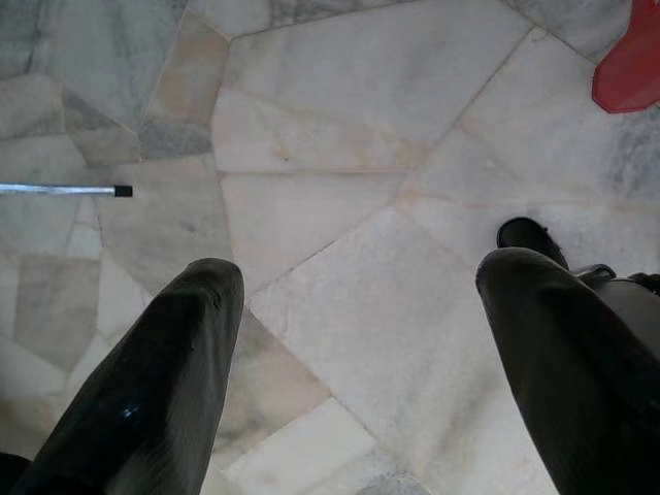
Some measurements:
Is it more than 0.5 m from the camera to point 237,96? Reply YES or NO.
YES
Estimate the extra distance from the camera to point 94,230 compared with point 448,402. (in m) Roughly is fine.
Roughly 0.21 m.
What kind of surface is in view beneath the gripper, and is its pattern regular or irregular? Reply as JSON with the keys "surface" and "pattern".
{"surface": "stone tile floor", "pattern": "irregular"}
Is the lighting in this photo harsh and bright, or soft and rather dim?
Soft and rather dim
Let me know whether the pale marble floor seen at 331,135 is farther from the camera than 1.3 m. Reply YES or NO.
NO
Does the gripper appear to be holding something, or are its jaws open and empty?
The jaws are open and empty, with nothing held between them.
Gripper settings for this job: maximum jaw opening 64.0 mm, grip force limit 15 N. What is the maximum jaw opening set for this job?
The maximum jaw opening is set to 64.0 mm.
